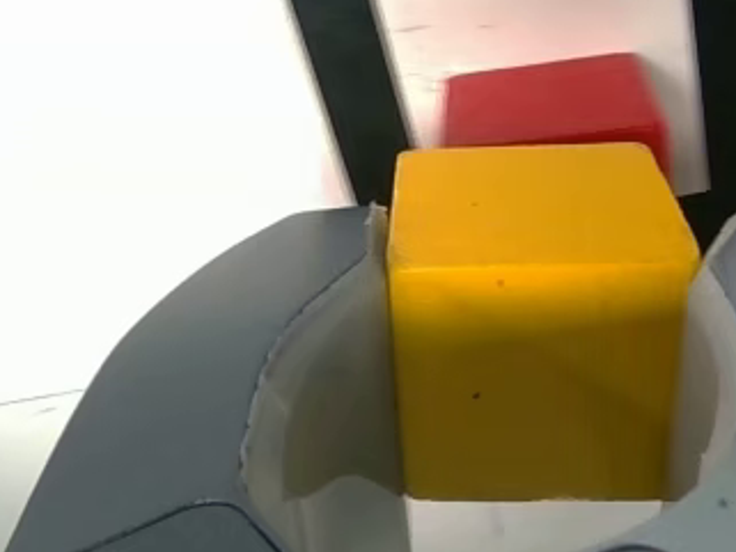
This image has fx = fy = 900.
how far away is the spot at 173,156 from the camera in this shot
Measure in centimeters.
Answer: Approx. 20.9 centimeters.
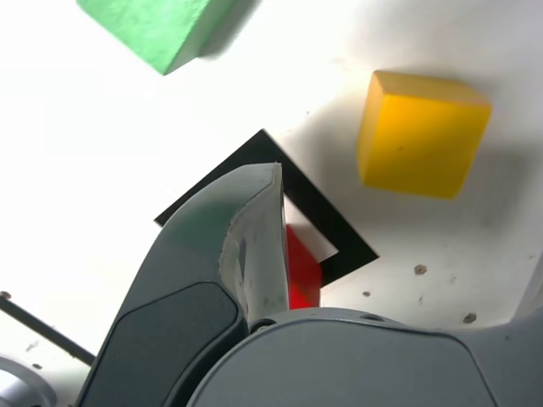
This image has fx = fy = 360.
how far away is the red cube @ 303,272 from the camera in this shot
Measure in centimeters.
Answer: Approx. 20.5 centimeters.
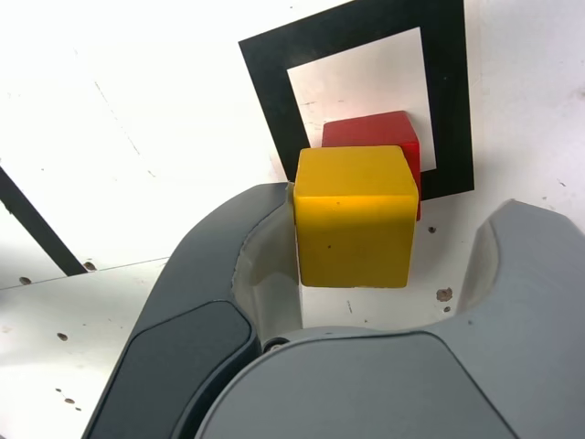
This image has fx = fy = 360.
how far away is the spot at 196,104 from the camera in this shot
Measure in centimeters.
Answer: Approx. 18.4 centimeters.
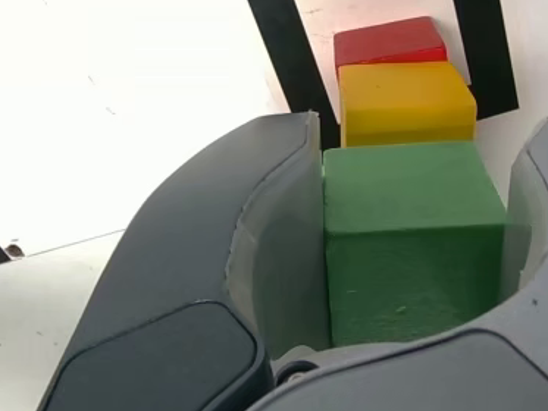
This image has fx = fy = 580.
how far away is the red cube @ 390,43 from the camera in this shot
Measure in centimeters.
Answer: Approx. 21.1 centimeters.
